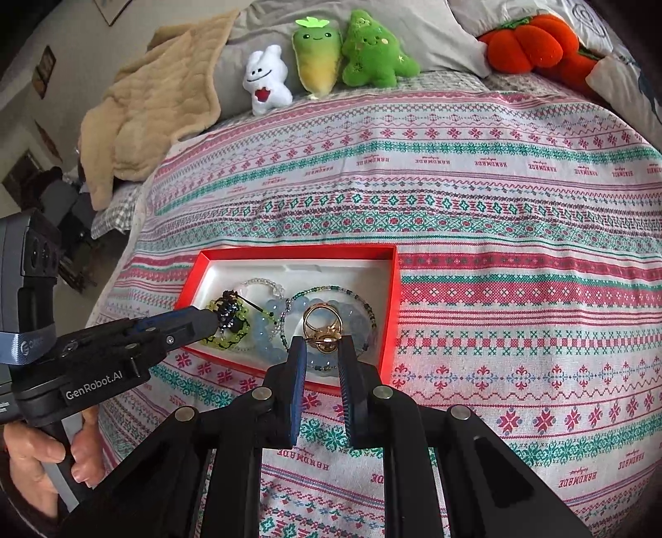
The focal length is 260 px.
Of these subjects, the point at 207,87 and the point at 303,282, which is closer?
the point at 303,282

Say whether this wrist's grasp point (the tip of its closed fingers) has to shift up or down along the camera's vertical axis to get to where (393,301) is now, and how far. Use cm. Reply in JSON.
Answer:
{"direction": "up", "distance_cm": 2.3}

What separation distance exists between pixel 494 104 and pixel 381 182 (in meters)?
0.226

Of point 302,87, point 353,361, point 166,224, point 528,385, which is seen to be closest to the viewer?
point 353,361

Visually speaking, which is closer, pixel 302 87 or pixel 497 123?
pixel 497 123

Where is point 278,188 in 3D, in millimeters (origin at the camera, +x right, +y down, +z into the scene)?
(-60, -121, 318)

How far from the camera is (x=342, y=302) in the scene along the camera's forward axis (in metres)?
0.170

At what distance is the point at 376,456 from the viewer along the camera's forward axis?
134 millimetres

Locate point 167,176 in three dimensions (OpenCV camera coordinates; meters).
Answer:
(-0.387, -0.253, 0.504)

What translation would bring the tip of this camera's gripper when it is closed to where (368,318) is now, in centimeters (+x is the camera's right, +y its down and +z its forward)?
(2.7, -1.2, 2.8)

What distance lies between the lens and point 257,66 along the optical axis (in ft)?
1.441

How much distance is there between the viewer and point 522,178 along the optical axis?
20.2 centimetres

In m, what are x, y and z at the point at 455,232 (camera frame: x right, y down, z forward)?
(0.113, -0.041, 0.196)

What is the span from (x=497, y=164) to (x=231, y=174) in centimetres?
39.7

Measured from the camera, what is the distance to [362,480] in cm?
13.0

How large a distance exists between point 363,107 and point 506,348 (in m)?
0.354

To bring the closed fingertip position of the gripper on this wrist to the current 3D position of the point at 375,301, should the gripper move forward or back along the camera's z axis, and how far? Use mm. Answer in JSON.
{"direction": "forward", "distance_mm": 32}

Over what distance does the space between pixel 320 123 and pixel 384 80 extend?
0.234m

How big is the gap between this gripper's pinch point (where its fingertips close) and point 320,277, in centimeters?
7.0

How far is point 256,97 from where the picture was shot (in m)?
0.492

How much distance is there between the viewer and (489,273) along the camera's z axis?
17.1 centimetres

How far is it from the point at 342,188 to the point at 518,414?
0.264 m

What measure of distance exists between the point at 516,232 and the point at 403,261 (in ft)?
0.372

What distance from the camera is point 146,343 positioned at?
0.377 ft

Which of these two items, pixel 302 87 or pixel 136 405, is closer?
pixel 136 405

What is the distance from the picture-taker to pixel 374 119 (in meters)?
0.292

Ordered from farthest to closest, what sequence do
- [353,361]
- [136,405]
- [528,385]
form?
[136,405], [528,385], [353,361]
